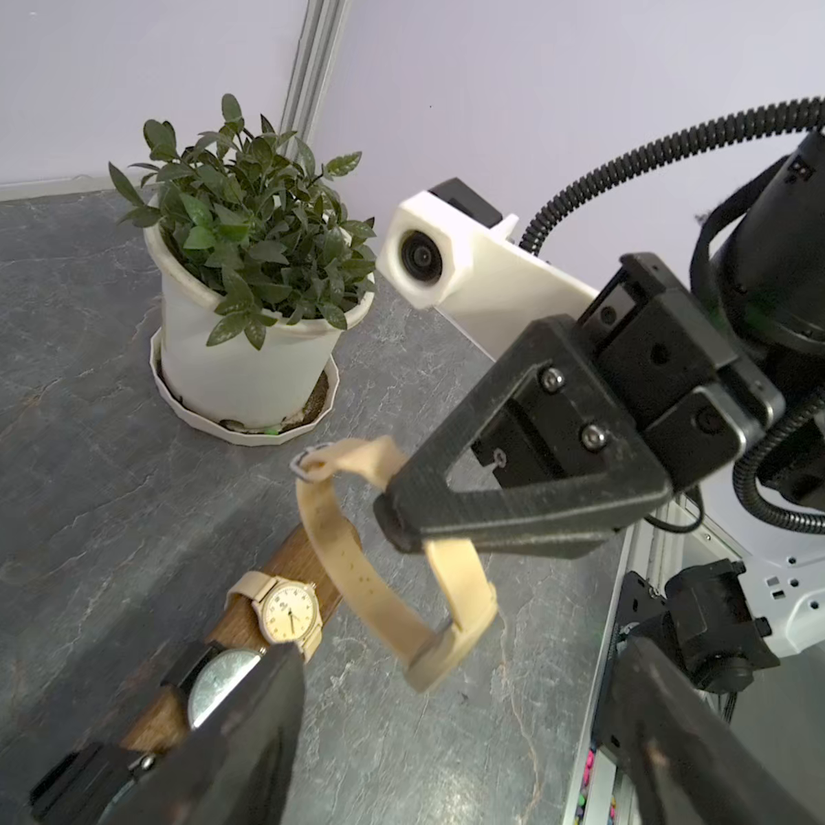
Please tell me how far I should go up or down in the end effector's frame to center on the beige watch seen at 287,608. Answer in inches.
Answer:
Down by 4.9 in
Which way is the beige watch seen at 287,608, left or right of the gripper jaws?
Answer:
Left
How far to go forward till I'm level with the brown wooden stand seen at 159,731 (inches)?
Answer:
About 2.5 in
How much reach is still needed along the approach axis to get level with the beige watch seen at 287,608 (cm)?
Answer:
About 12.2 cm
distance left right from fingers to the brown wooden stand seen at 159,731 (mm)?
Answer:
Left by 133 mm
